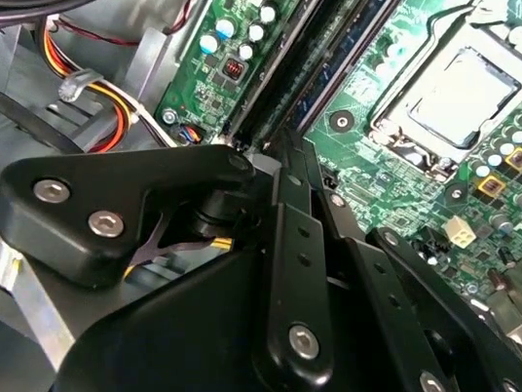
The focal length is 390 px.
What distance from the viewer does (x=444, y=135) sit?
0.183 m

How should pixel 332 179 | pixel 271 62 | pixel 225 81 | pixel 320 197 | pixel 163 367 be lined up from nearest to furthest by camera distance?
1. pixel 163 367
2. pixel 320 197
3. pixel 271 62
4. pixel 225 81
5. pixel 332 179

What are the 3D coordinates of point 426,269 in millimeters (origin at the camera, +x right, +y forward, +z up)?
(49, 116, -22)

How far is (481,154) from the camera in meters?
0.190

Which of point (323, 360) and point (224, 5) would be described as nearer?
point (323, 360)

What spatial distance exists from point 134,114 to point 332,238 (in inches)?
4.50

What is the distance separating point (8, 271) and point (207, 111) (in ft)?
0.426

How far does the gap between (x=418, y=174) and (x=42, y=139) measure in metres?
0.173

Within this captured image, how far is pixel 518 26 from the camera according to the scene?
0.517ft

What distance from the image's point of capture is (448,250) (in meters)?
0.215

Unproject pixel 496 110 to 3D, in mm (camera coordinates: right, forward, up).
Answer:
(109, 175, 39)

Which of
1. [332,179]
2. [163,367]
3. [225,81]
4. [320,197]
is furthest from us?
[332,179]

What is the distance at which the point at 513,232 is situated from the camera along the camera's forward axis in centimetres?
21.6

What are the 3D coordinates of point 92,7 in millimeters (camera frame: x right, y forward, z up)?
(-82, 181, 91)

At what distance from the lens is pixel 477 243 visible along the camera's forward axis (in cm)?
22.2

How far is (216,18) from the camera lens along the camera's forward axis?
16.3cm

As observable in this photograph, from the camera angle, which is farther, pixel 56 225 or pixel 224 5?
pixel 224 5

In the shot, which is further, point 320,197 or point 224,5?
point 224,5

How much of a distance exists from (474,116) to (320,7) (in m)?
0.088

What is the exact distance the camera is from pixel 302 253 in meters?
0.088

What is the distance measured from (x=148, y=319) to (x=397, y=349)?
0.046m

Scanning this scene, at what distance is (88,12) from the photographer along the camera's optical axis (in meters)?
0.182

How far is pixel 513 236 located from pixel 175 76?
8.02 inches
